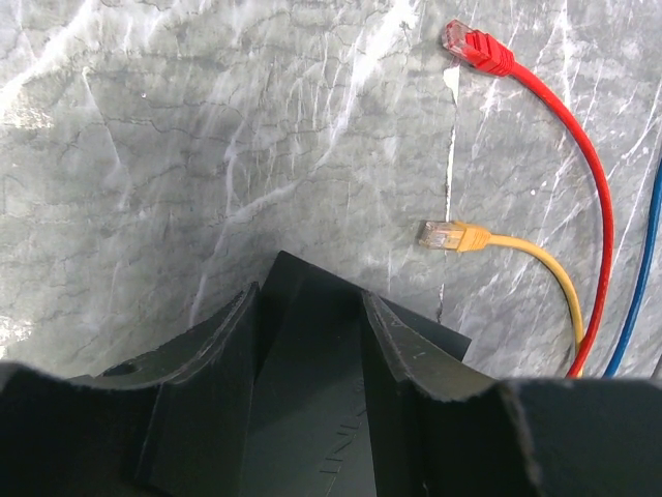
depth from camera for the plug @ (468, 44)
Report lengths in cm. Roughly is fine. Answer in a sentence. The plug @ (468, 44) is at a depth of 18 centimetres.
